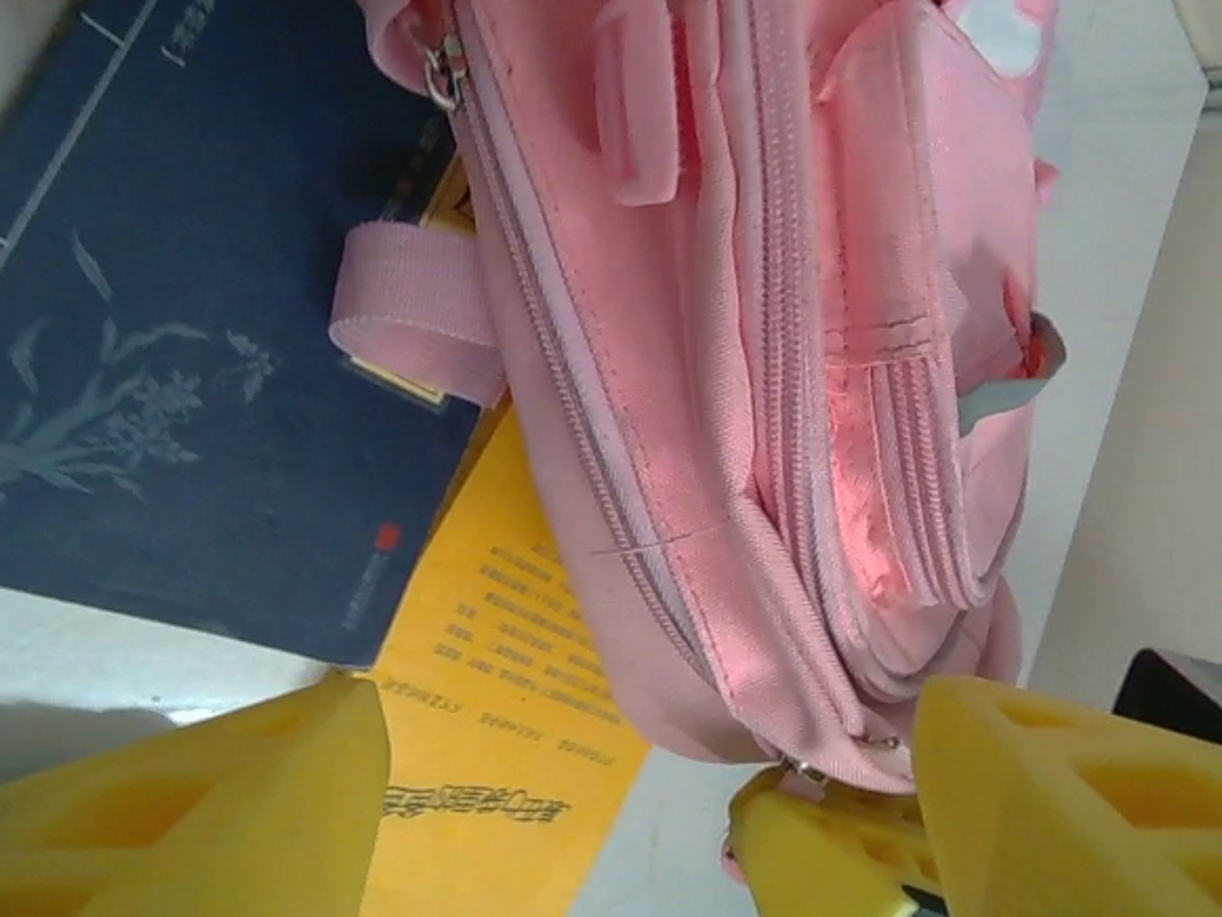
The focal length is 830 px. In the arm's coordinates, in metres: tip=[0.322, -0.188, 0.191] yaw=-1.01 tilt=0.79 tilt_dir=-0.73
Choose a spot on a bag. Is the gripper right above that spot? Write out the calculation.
Bag: at (745, 123)
Where the gripper would land: (209, 446)
Offset right in the image ≈ 0.064 m
Offset up in the image ≈ 0.070 m
Image right, in the arm's axes = (cos(yaw), sin(yaw)) = (cos(-1.01), sin(-1.01)) = (0.532, -0.847)
Image up, in the arm's axes = (-sin(yaw), cos(yaw)) = (0.847, 0.532)
Move = offset right × image right + offset up × image up = 0.064 × (0.532, -0.847) + 0.070 × (0.847, 0.532) = (0.093, -0.017) m
New position = tip + move = (0.322, -0.188) + (0.093, -0.017) = (0.415, -0.205) m
Length of the move = √(0.093² + (-0.017)²) = 0.095 m
Lined up (within 0.02 m)? 0.095 ≥ 0.02, so no
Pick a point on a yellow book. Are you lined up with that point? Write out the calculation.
Yellow book: at (516, 758)
Where the gripper would land: (209, 446)
Offset right in the image ≈ 0.086 m
Offset up in the image ≈ -0.136 m
Image right, in the arm's axes = (cos(yaw), sin(yaw)) = (cos(-1.01), sin(-1.01)) = (0.532, -0.847)
Image up, in the arm's axes = (-sin(yaw), cos(yaw)) = (0.847, 0.532)
Move = offset right × image right + offset up × image up = 0.086 × (0.532, -0.847) + (-0.136) × (0.847, 0.532) = (-0.069, -0.145) m
New position = tip + move = (0.322, -0.188) + (-0.069, -0.145) = (0.253, -0.333) m
Length of the move = √((-0.069)² + (-0.145)²) = 0.161 m
Lined up (within 0.02 m)? 0.161 ≥ 0.02, so no
